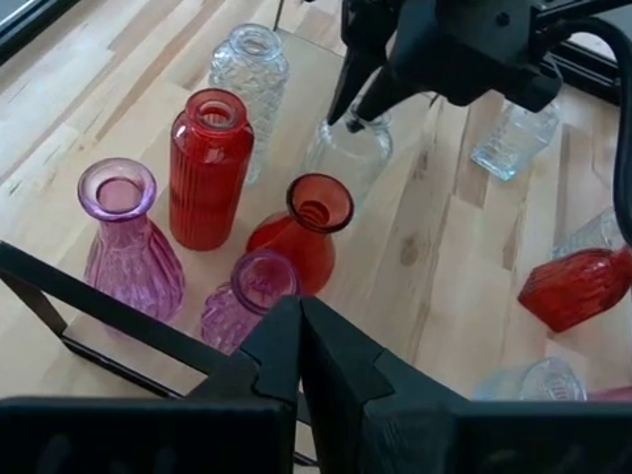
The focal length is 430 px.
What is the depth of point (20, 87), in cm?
44.0
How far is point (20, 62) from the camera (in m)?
0.455
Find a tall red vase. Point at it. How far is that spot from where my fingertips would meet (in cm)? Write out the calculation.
Where the fingertips would meet: pixel (303, 315), depth ≈ 11.0 cm
Tall red vase: pixel (212, 138), depth ≈ 24.0 cm
Ahead = object depth - fingertip depth = 24.0 - 11.0 = 13.0 cm
Right of the fingertips ≈ -3.9 cm
Down from the fingertips ≈ -7.6 cm
Distance = √(ahead² + right² + down²) = √(13.0² + (-3.9)² + (-7.6)²) = 15.6 cm
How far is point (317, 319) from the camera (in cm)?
8.8
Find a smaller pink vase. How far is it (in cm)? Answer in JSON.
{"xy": [241, 300], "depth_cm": 21.4}
